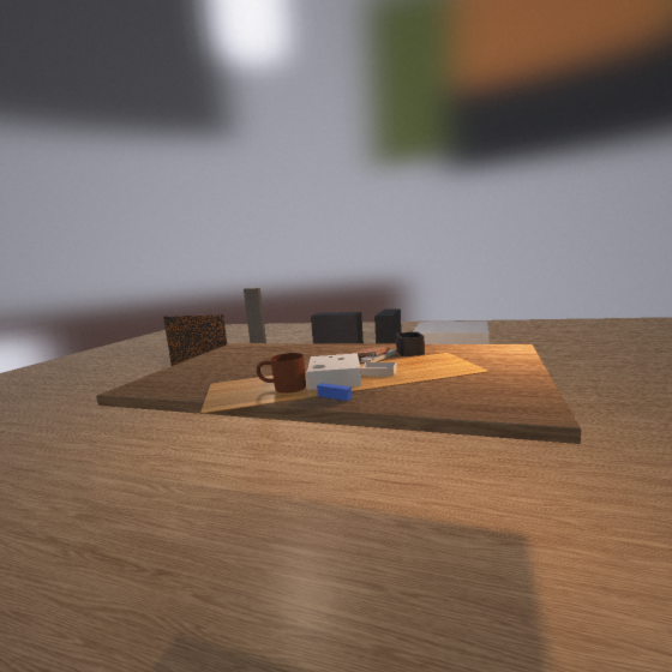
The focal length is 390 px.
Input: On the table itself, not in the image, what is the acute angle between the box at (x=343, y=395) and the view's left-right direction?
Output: 33°
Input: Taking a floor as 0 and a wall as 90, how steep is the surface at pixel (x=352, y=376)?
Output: 90°
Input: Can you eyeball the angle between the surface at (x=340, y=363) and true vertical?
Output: 90°
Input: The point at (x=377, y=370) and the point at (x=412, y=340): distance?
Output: 21.0 centimeters
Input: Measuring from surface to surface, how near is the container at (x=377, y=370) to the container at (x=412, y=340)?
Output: 13.7 centimeters
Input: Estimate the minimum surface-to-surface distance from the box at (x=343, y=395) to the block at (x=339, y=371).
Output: 3.4 centimeters
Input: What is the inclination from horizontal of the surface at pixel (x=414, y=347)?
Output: 90°
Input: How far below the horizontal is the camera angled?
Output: 11°
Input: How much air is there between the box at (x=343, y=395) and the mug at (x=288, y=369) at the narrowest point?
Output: 5.8 centimeters
